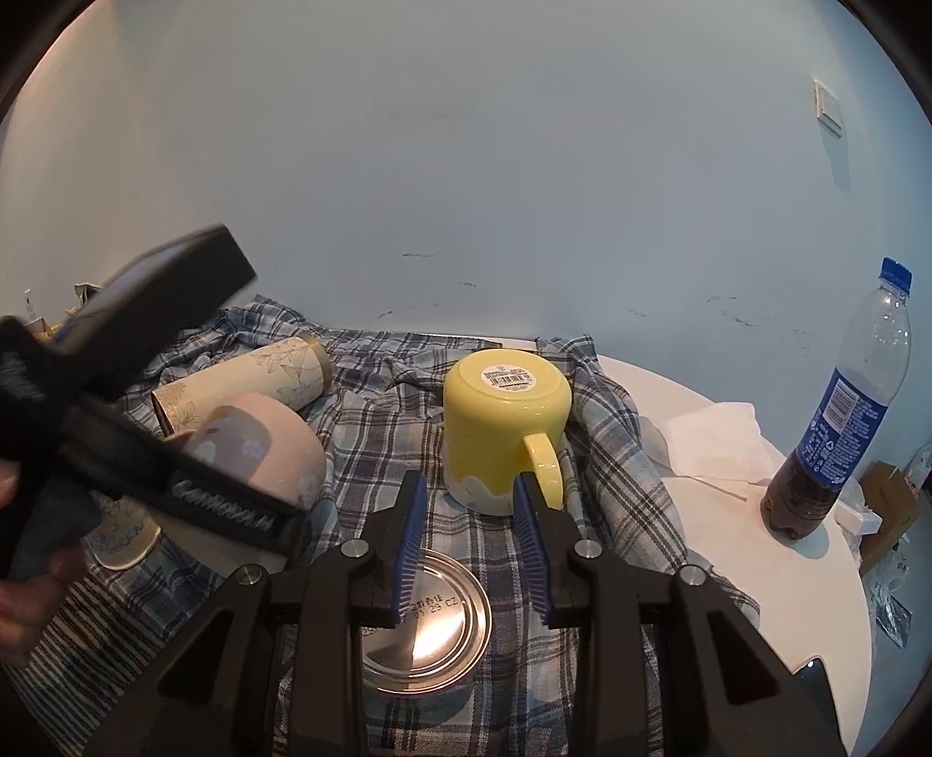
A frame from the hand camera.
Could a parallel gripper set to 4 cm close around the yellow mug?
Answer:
No.
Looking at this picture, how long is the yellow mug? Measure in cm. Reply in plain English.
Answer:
11.4 cm.
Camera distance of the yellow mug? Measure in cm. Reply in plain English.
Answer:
Around 20.2 cm.
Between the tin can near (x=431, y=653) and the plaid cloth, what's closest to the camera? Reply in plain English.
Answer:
That would be the tin can.
